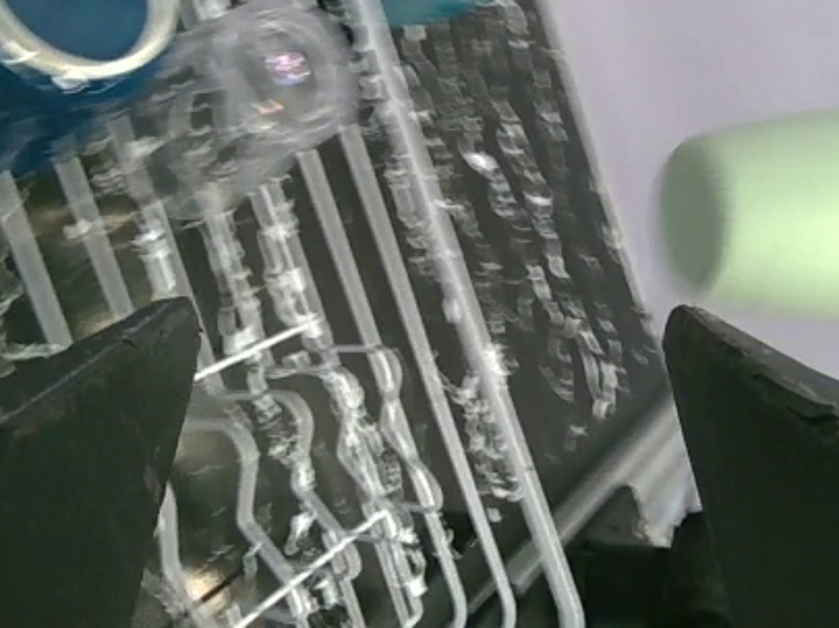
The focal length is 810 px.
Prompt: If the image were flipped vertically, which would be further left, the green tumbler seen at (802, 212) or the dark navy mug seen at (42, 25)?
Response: the dark navy mug

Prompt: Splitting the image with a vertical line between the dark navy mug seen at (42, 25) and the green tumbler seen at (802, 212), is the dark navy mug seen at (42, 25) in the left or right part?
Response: left

